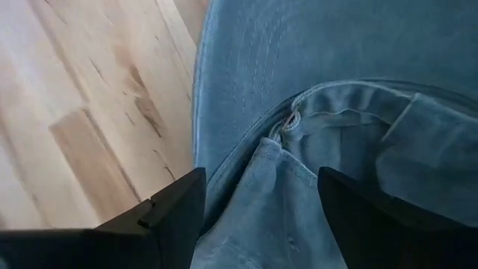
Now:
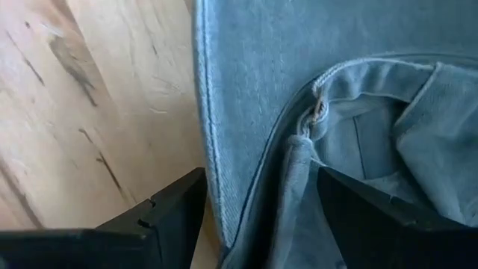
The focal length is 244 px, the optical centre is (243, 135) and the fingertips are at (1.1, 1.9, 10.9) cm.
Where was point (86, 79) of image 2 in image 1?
[154, 121]
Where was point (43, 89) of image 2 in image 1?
[134, 128]
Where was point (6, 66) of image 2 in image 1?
[117, 117]
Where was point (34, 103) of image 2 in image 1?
[130, 136]
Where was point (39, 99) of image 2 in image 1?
[133, 133]
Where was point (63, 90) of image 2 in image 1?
[144, 128]
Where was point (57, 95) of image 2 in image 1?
[141, 131]
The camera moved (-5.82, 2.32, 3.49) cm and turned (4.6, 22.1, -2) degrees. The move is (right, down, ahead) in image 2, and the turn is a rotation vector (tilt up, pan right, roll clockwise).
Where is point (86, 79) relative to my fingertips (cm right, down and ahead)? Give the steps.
Match in image 1: (154, 121)
Lens distortion: small
With the camera's turn undone = (154, 121) rotated by (-4.6, -22.1, 2) degrees = (23, 134)
Parallax in x = 23 - 86 = -63 px
Pixels from centre = 23 - 243 = -220 px
Depth = (focal length * move right - pixels from centre * move ahead) / parallax = (244 * (-5.82) - (-220) * 3.49) / (-63) = (-1420.08 - (-767.8)) / (-63) = -652.28 / (-63) = 10.4 cm
Right of the camera = (x - centre x) * depth / focal length = (86 - 243) * 10.4 / 244 = -6.7 cm
Down from the camera = (y - centre y) * depth / focal length = (79 - 135) * 10.4 / 244 = -2.4 cm
Offset = (right, down, depth) - fingertips = (-6.7, -2.4, 10.4) - (1.1, 1.9, 10.9) = (-7.8, -4.3, -0.5) cm
Between the fingers? no
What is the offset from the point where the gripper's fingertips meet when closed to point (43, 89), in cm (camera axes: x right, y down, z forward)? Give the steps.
Match in image 1: (134, 128)
Lens distortion: small
With the camera's turn undone = (134, 128) rotated by (-4.6, -22.1, 2) degrees = (-11, 142)
Parallax in x = -11 - 43 = -54 px
Pixels from centre = -11 - 243 = -254 px
Depth = (focal length * move right - pixels from centre * move ahead) / parallax = (244 * (-5.82) - (-254) * 3.49) / (-54) = (-1420.08 - (-886.46)) / (-54) = -533.62 / (-54) = 9.9 cm
Right of the camera = (x - centre x) * depth / focal length = (43 - 243) * 9.9 / 244 = -8.1 cm
Down from the camera = (y - centre y) * depth / focal length = (89 - 135) * 9.9 / 244 = -1.9 cm
Offset = (right, down, depth) - fingertips = (-8.1, -1.9, 9.9) - (1.1, 1.9, 10.9) = (-9.2, -3.8, -1.0) cm
Between the fingers? no
